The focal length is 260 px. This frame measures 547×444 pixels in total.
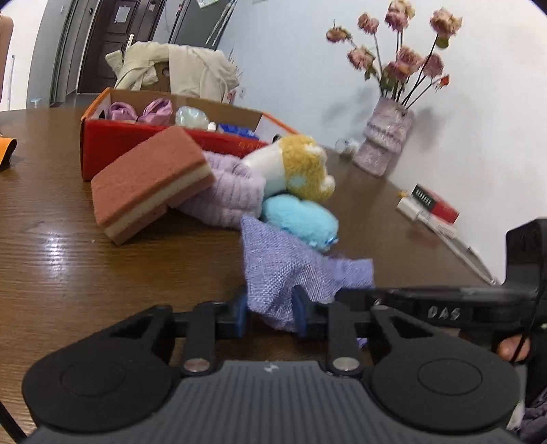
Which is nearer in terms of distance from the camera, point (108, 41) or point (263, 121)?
point (263, 121)

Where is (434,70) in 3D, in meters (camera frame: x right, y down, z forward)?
(0.425, -0.413, 0.471)

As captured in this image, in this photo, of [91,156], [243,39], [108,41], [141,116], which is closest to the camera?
[91,156]

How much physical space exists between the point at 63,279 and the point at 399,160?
86.5 centimetres

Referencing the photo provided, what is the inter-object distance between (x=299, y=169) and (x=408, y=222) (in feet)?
1.12

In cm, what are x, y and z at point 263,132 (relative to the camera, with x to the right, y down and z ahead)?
(-1.8, -19.6, 49.8)

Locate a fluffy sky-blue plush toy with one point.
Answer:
(297, 219)

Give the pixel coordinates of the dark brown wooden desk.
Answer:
(85, 266)

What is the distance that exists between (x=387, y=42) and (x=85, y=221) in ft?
3.42

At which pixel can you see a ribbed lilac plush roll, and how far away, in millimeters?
[229, 195], 223 millimeters

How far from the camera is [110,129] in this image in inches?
7.94

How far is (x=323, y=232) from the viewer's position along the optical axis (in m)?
0.25

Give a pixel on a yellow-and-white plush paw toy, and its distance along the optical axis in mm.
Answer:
(294, 167), 270 mm

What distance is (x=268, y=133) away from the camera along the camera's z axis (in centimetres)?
48.7

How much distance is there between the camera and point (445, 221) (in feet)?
1.76

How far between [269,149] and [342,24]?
110.4 cm

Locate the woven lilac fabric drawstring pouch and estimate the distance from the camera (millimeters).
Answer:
(291, 270), 163 millimeters

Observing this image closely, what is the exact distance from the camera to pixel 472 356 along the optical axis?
0.05m

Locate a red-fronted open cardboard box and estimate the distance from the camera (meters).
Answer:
[114,143], 0.214 meters

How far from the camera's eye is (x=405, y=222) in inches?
18.94

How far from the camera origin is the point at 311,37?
106.2 centimetres

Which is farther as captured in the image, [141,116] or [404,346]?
[141,116]

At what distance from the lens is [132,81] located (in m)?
0.77
